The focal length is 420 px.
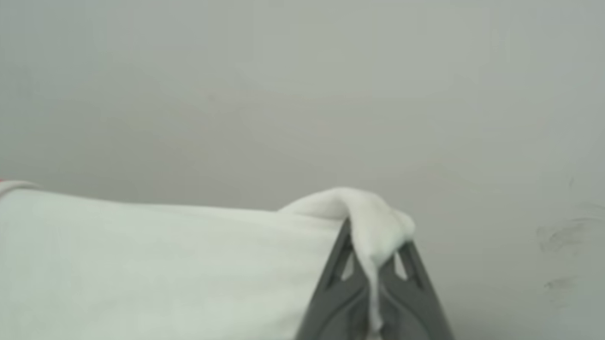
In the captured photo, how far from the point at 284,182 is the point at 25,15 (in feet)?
1.184

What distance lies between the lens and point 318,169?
561 millimetres

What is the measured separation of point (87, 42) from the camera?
547 mm

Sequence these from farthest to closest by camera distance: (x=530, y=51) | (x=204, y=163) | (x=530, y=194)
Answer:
(x=204, y=163) → (x=530, y=194) → (x=530, y=51)

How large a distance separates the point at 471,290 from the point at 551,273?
0.403ft

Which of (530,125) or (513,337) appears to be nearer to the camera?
(530,125)

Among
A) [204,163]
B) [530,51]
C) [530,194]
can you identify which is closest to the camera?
[530,51]

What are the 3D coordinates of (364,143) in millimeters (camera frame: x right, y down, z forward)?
(79, -35, 531)

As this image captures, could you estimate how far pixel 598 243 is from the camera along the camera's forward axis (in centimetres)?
52.8

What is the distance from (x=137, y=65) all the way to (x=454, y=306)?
56.5cm

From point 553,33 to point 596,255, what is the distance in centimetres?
33.1

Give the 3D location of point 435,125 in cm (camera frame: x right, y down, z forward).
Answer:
(16.3, -5.6, 50.0)

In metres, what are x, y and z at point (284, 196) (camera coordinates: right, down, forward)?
(-0.024, 0.036, 0.590)

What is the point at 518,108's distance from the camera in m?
0.469

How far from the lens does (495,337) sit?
64.5cm

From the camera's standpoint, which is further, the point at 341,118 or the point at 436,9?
the point at 341,118

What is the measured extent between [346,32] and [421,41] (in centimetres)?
8.4

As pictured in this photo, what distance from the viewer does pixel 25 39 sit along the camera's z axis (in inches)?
22.12

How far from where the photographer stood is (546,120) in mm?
467

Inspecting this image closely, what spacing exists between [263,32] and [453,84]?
0.739 ft

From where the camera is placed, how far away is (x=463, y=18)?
17.30 inches

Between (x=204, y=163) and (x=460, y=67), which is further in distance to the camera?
(x=204, y=163)

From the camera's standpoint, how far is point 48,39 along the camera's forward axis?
55.5 centimetres
